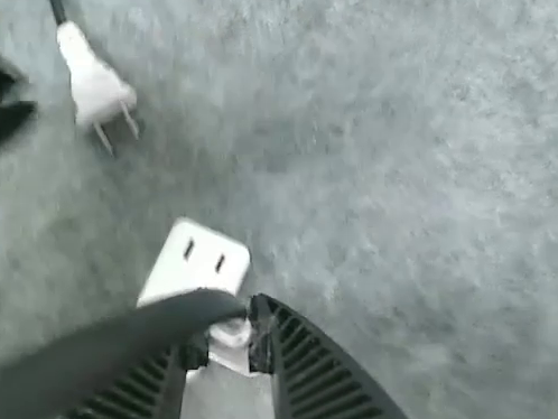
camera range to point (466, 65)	22.9 centimetres.
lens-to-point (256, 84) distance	22.6 centimetres.
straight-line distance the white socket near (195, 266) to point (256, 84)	8.5 centimetres.
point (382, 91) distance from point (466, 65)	3.9 centimetres.
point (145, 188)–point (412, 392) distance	13.2 centimetres.
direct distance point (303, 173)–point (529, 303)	10.0 centimetres.
